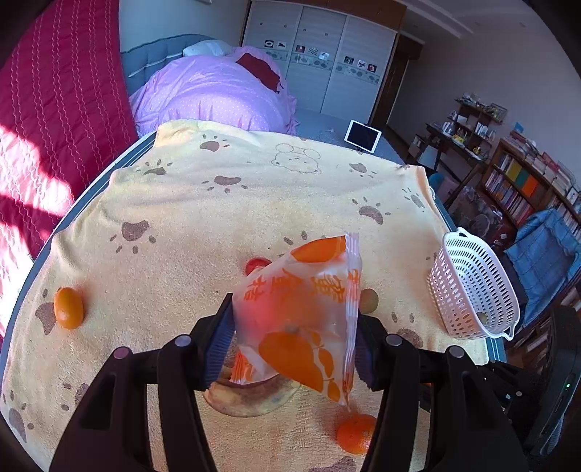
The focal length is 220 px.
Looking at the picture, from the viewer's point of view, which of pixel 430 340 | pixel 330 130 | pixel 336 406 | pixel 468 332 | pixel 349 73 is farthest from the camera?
pixel 349 73

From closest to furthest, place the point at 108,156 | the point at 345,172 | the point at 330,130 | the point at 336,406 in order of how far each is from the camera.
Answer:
the point at 336,406 → the point at 345,172 → the point at 108,156 → the point at 330,130

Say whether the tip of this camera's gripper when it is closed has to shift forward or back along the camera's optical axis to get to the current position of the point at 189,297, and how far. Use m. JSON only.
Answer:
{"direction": "forward", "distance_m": 0.078}

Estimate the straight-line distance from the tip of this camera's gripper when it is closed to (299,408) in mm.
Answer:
117

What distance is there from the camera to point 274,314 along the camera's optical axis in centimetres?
8.5

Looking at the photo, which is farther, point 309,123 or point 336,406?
point 309,123

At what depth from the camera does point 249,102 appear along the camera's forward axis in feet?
2.959

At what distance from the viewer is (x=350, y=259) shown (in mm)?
84

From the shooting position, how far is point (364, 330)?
76mm

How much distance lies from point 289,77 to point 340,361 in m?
3.924

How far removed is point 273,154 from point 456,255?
38.9 centimetres

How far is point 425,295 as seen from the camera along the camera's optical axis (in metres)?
0.268

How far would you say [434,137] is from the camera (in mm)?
2468

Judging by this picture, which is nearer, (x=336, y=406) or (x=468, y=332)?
(x=336, y=406)

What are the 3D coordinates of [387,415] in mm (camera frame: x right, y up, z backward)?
(24, -43, -37)

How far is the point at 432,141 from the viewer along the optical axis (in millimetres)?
2547

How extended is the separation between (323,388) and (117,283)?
9.40 inches

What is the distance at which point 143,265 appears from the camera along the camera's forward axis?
21.8 centimetres

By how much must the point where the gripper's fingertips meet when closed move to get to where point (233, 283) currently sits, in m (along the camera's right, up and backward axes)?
(-0.059, -0.012, -0.101)

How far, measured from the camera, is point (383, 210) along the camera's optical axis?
369 millimetres

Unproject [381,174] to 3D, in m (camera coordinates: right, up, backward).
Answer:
(0.216, 0.152, -0.473)

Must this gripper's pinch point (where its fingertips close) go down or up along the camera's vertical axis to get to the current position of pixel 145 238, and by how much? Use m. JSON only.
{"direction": "up", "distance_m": 0.036}

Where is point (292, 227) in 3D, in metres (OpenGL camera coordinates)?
(0.005, 0.016, -0.302)

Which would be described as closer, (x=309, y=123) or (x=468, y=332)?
(x=468, y=332)

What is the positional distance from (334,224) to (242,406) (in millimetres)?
262

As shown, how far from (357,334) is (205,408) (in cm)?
15.5

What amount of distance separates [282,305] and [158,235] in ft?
0.761
